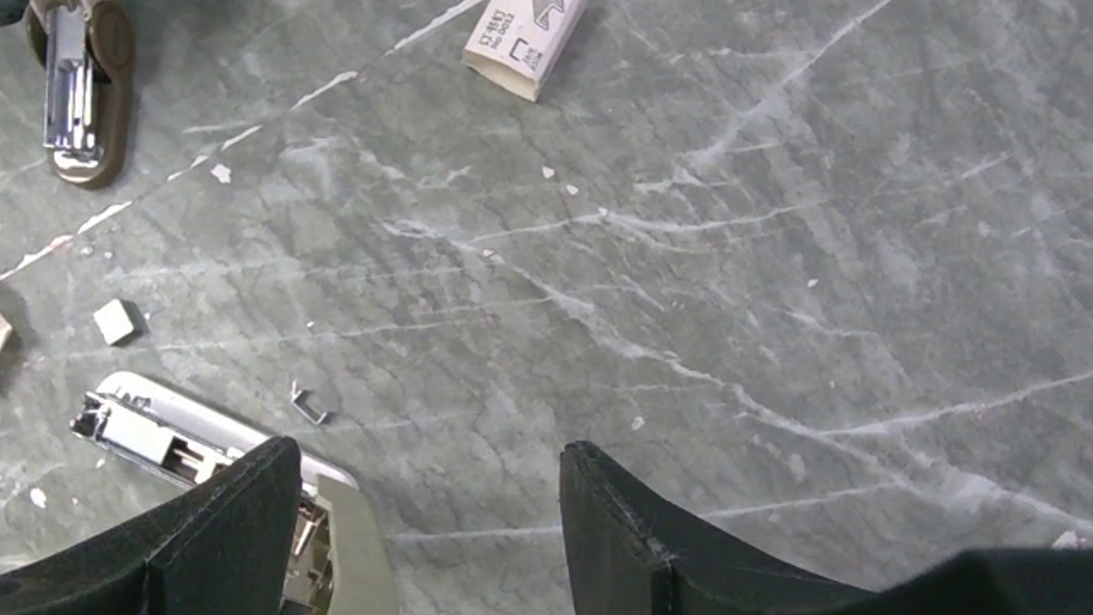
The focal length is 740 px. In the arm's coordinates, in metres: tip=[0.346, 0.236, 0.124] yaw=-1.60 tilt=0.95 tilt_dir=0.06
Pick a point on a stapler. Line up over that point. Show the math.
Stapler: pixel (89, 82)
Spot straight below the gripper: (485, 442)
Error right in the picture: about -0.143 m
Error up in the picture: about 0.132 m
Picture right, in the arm's axes = (cos(yaw), sin(yaw)) = (cos(-1.60), sin(-1.60)) = (-0.029, -1.000)
Picture up, in the arm's axes = (-sin(yaw), cos(yaw)) = (1.000, -0.029)
Move = error right * picture right + error up * picture up = -0.143 * (-0.029, -1.000) + 0.132 * (1.000, -0.029) = (0.136, 0.139) m
Target = tip + move = (0.346, 0.236) + (0.136, 0.139) = (0.482, 0.375) m
Length of the move = sqrt(0.136^2 + 0.139^2) = 0.194 m
Lined up before the move (within 0.02 m)? 0.194 >= 0.02, so no
